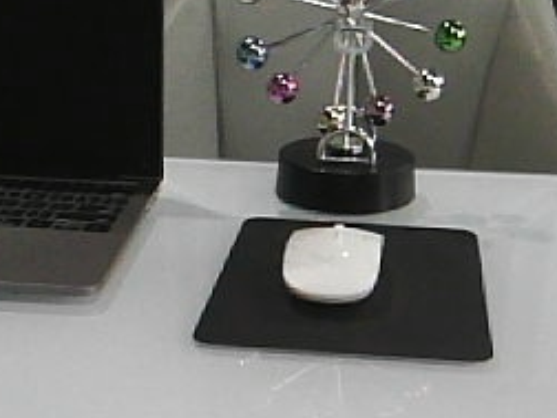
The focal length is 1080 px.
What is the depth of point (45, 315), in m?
0.62
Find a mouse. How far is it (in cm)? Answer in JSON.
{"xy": [332, 266], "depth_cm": 63.2}
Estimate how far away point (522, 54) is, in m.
0.93
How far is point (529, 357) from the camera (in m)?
0.58
